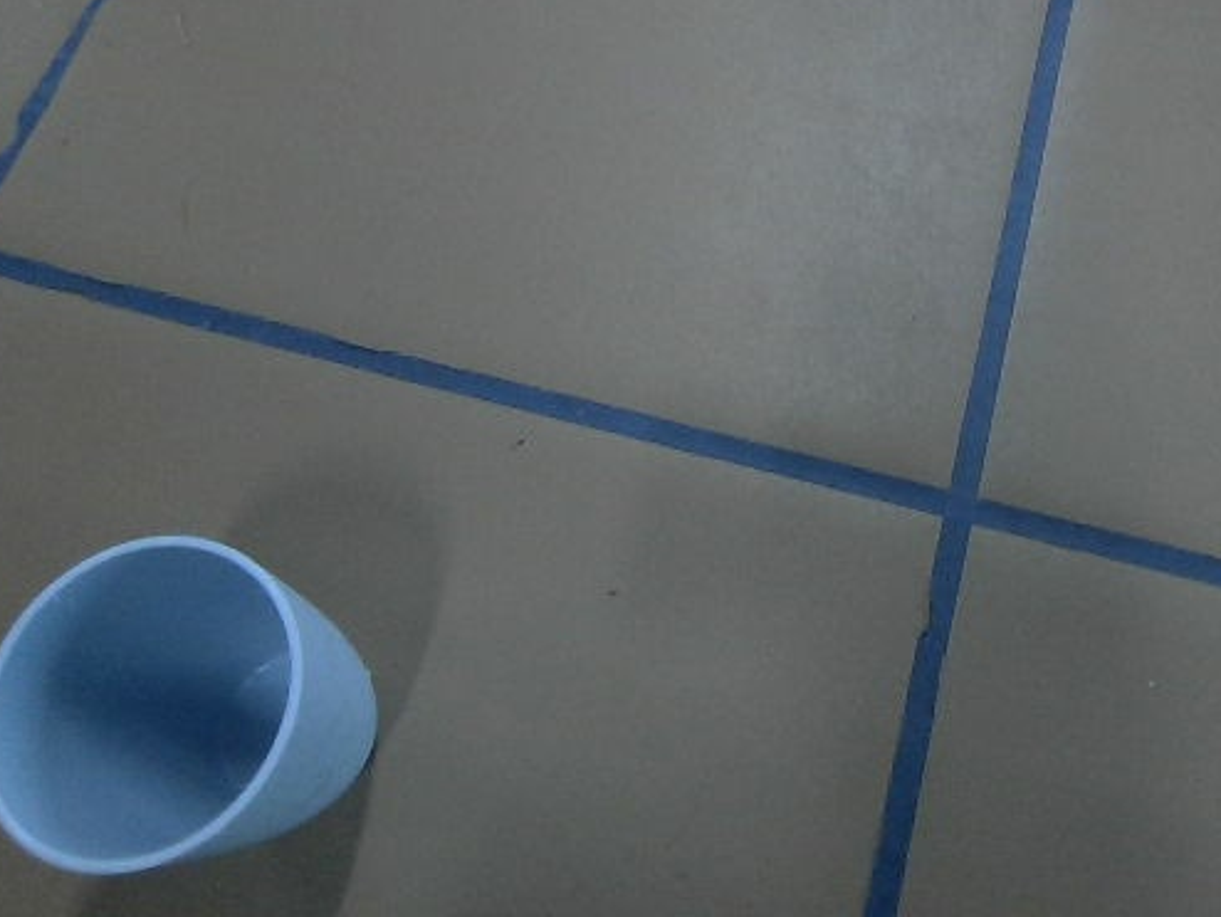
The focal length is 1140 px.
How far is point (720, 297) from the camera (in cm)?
43.6
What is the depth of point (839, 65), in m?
0.48
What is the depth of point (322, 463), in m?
0.41
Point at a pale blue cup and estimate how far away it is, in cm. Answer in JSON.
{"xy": [174, 708], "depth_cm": 35.3}
